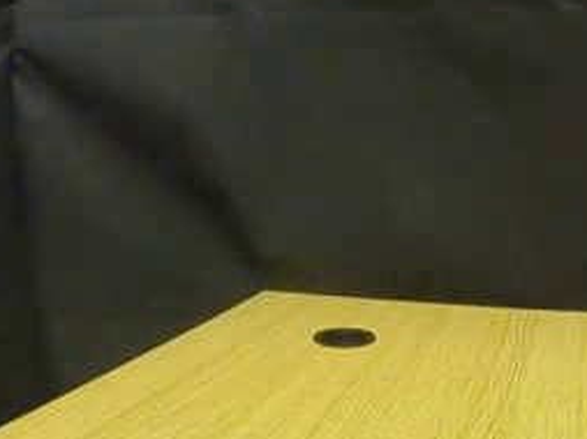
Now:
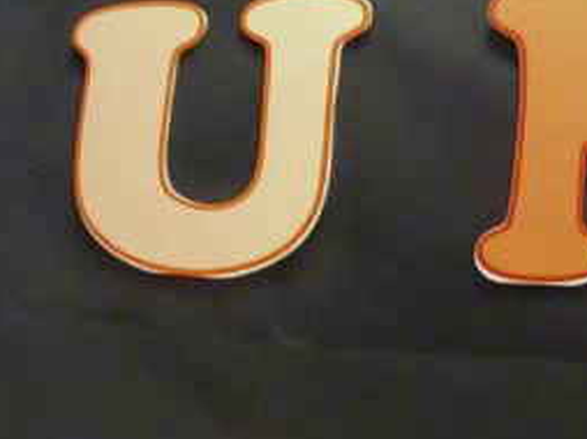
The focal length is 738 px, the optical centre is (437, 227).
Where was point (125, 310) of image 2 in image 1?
out of view
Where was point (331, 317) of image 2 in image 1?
out of view
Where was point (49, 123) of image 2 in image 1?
out of view
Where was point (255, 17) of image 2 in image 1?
out of view
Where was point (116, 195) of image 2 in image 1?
out of view
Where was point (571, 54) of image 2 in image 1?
out of view
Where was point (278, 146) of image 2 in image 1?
out of view
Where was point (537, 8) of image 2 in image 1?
out of view
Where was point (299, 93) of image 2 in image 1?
out of view
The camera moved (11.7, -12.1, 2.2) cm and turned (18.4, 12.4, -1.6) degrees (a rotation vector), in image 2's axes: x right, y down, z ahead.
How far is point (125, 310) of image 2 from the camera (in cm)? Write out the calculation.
In image 1: out of view, so can't triangulate
Estimated depth ≈ 68.8 cm
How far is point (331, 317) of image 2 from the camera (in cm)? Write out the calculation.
In image 1: out of view, so can't triangulate
Estimated depth ≈ 68.1 cm
